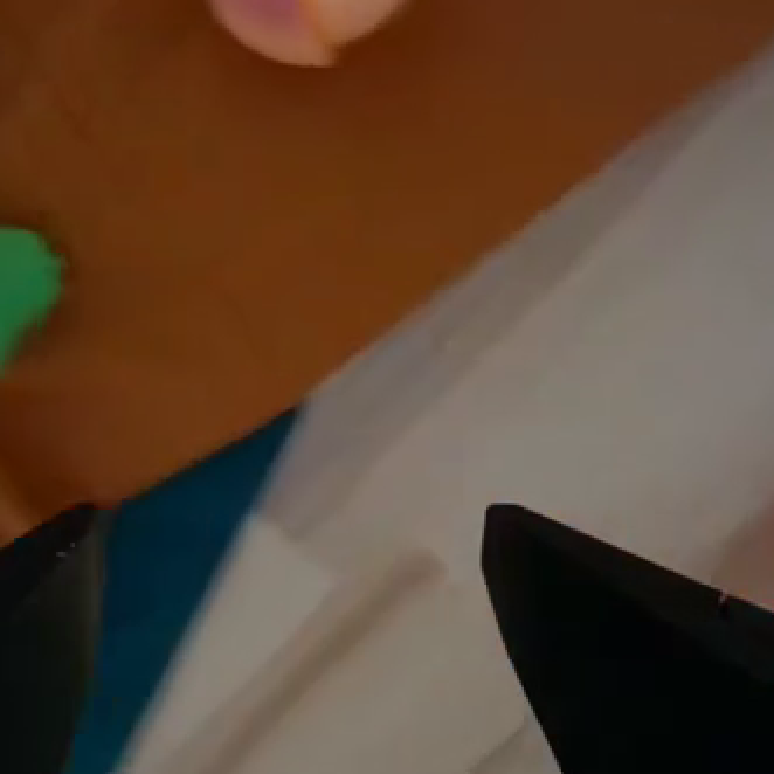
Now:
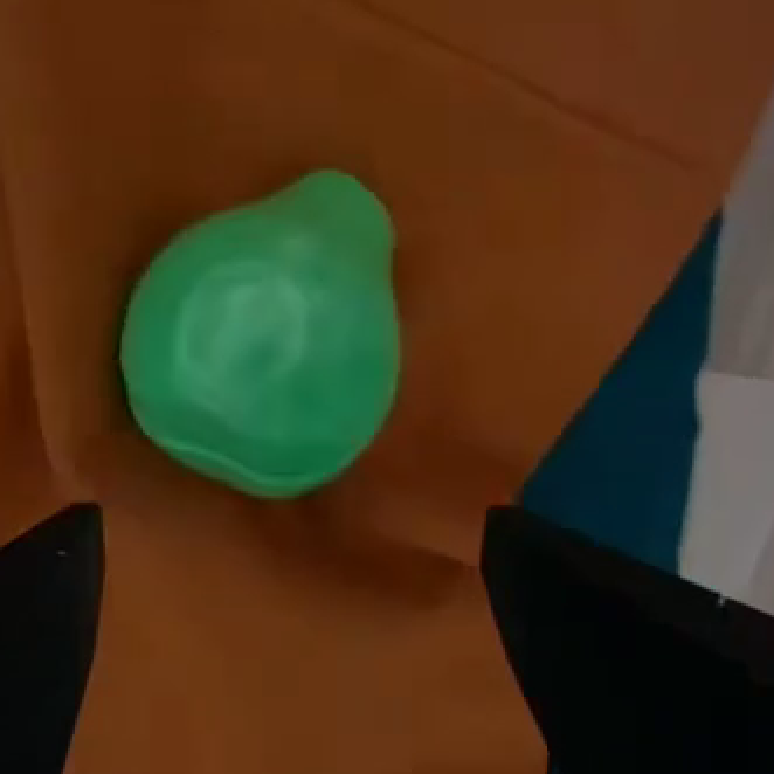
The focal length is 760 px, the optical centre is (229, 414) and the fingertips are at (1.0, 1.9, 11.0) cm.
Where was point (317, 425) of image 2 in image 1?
out of view
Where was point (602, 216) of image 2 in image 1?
[211, 365]
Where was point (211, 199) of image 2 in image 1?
out of view
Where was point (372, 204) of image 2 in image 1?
[46, 267]
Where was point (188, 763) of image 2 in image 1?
out of view
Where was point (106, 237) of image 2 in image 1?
out of view
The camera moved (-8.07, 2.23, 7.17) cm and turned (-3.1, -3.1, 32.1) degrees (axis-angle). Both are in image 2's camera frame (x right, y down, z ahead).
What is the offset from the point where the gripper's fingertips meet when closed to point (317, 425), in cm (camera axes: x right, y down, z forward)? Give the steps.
Same point in image 1: out of view, so can't triangulate
Estimated depth ≈ 12.9 cm
Right of the camera = (x − centre x) × depth / focal length = (317 − 229) × 12.9 / 760 = 1.5 cm
Down from the camera = (y − centre y) × depth / focal length = (425 − 414) × 12.9 / 760 = 0.2 cm
From the fingertips = (right, down, depth) − fingertips = (1.5, 0.2, 12.9) − (1.0, 1.9, 11.0) = (0.5, -1.7, 1.9) cm
Would the fingertips close on that exact spot? no
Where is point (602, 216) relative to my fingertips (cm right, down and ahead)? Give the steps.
Same point in image 1: (211, 365)
Lens distortion: small
Corrected for the turn = (211, 365) rotated by (3.1, 3.1, -32.1) degrees = (215, 332)
Parallax in x = 215 − 602 = -387 px
Pixels from centre = 215 − 229 = -14 px
Depth = (focal length × move right − pixels from centre × move ahead) / parallax = (760 × (-8.07) − (-14) × 7.17) / (-387) = (-6133.2 − (-100.38)) / (-387) = -6032.82 / (-387) = 15.6 cm
Right of the camera = (x − centre x) × depth / focal length = (602 − 229) × 15.6 / 760 = 7.7 cm
Down from the camera = (y − centre y) × depth / focal length = (216 − 414) × 15.6 / 760 = -4.1 cm
From the fingertips = (right, down, depth) − fingertips = (7.7, -4.1, 15.6) − (1.0, 1.9, 11.0) = (6.7, -6.0, 4.6) cm
Would the fingertips close on that exact spot? no
